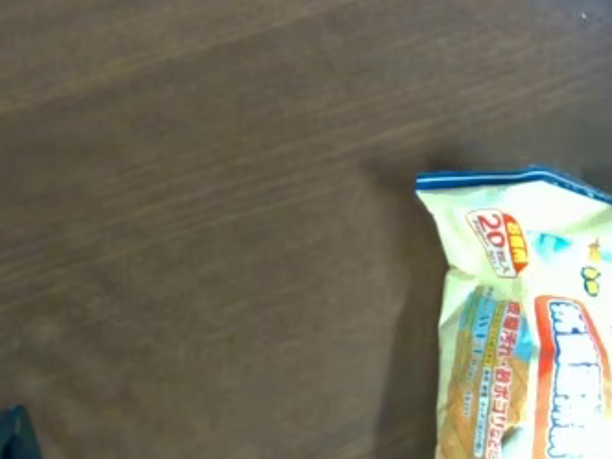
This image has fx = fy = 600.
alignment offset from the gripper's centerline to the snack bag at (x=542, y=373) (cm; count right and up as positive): [+10.1, -12.3]
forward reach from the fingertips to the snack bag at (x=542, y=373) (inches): 6.4
